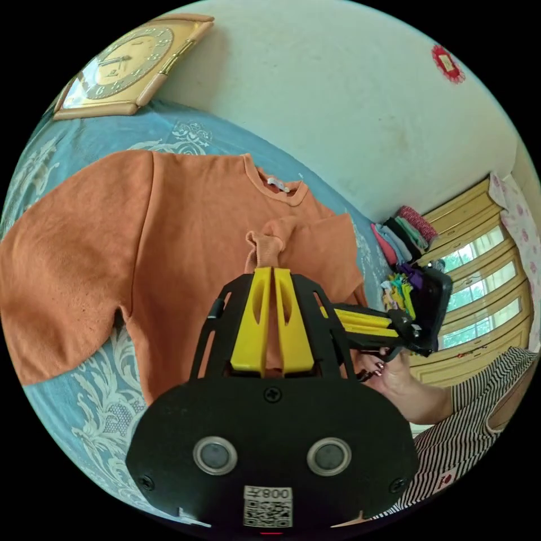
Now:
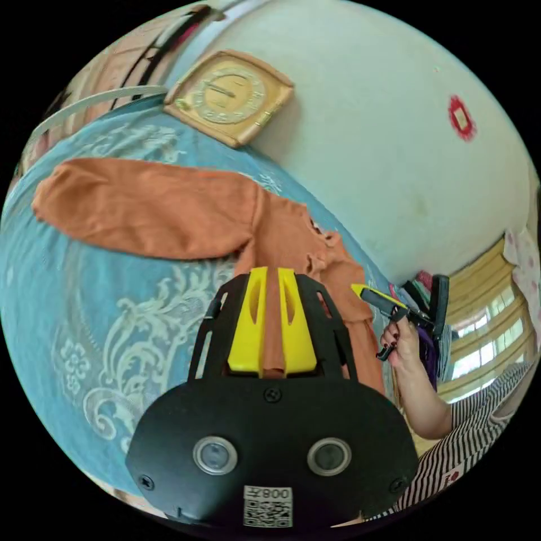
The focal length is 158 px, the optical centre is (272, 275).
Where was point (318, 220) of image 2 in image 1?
[271, 170]
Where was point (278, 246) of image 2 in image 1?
[207, 244]
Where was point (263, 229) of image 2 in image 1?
[172, 227]
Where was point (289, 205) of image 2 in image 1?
[220, 165]
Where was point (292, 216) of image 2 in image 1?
[227, 180]
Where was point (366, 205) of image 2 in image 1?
[333, 140]
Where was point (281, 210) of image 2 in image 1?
[207, 177]
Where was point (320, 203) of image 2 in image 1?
[274, 145]
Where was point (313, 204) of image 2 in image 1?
[262, 150]
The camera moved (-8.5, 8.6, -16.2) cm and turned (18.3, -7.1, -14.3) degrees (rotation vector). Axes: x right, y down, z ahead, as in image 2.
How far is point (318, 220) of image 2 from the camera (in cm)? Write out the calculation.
In image 1: (271, 170)
Lens distortion: too large to triangulate
Estimated depth ≈ 69.5 cm
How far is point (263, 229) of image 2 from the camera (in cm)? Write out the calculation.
In image 1: (172, 227)
Lens distortion: too large to triangulate
Estimated depth ≈ 39.8 cm
